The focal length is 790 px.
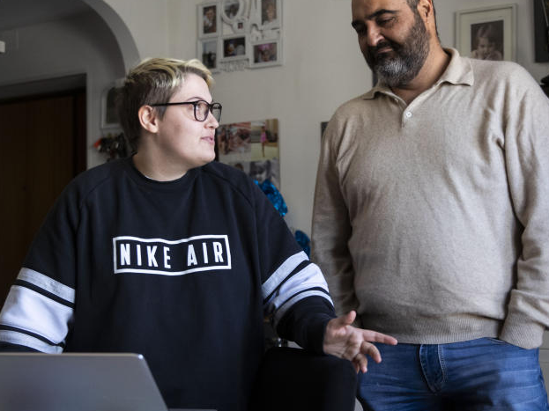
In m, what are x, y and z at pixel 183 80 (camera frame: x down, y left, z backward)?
(-0.28, 0.20, -1.78)

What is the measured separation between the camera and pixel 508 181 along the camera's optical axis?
1.77 m

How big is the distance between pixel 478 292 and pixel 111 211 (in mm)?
807

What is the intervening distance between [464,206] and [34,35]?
4603 mm

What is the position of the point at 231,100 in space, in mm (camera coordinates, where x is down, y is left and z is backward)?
(-600, 247, -4533)

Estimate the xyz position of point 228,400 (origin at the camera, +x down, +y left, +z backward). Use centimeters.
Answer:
(39, 9, -158)

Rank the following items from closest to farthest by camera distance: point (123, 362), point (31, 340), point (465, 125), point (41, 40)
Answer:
point (123, 362) < point (31, 340) < point (465, 125) < point (41, 40)

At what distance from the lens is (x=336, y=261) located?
2.05 m

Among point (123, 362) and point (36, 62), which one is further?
point (36, 62)

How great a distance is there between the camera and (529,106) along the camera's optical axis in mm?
1754

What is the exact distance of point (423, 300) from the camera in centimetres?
175

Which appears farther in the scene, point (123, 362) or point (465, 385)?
point (465, 385)

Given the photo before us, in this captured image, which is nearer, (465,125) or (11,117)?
(465,125)

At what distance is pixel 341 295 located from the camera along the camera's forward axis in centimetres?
202

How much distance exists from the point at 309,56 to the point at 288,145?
0.49 metres

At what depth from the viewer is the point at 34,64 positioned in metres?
5.68

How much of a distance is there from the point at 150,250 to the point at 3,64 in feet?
15.6

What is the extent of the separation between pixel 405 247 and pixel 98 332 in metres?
0.70

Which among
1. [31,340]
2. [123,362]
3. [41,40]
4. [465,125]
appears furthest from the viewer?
[41,40]

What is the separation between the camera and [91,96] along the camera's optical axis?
5.17 meters

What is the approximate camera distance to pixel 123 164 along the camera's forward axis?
177 cm

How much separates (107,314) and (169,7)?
3.56m

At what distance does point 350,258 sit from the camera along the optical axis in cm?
205
